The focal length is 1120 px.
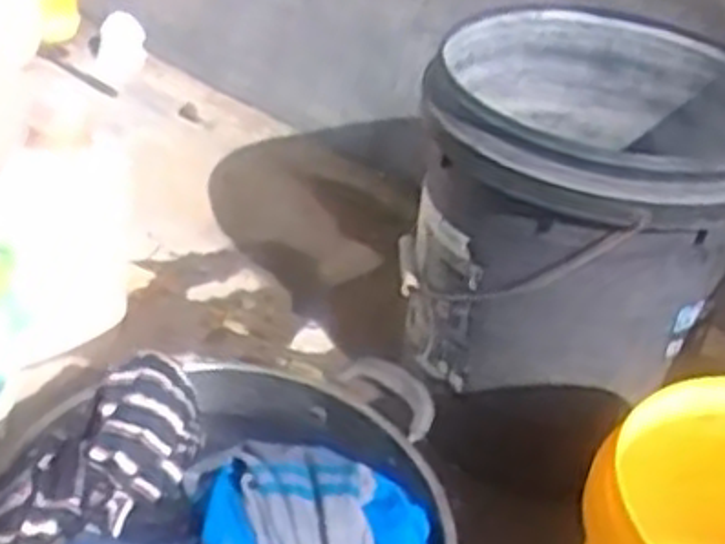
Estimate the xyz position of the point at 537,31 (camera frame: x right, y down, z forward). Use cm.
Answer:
(17.5, -24.1, 112.5)

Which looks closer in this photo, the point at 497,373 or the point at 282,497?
the point at 282,497

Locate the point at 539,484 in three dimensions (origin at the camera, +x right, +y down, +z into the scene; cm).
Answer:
(16.4, 19.7, 105.6)

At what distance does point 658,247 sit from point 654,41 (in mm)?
303

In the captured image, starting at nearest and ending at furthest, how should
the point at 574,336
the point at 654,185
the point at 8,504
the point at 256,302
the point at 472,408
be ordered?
the point at 8,504 < the point at 654,185 < the point at 574,336 < the point at 472,408 < the point at 256,302

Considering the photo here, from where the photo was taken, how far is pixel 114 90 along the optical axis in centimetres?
164.8

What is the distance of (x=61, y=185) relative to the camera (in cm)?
146.4

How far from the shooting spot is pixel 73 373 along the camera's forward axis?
3.665ft

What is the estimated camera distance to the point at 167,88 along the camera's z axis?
1.650 m

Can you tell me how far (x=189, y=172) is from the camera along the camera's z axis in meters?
1.496

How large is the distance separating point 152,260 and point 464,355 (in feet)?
1.433

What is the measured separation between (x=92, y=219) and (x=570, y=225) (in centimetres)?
72.3

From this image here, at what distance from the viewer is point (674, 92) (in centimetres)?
111.1

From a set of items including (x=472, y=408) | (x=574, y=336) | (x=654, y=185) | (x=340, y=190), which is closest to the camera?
(x=654, y=185)

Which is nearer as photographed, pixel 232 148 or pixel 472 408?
pixel 472 408

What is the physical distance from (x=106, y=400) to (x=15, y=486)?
0.454ft

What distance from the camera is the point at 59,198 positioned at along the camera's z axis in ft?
4.725

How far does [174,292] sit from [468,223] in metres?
0.422

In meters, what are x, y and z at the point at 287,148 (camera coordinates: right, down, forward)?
(-0.105, -0.172, 1.553)

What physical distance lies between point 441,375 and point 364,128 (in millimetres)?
571

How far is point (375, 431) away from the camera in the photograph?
91.8cm

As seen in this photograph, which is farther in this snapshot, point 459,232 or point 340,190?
point 340,190

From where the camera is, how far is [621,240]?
878 millimetres
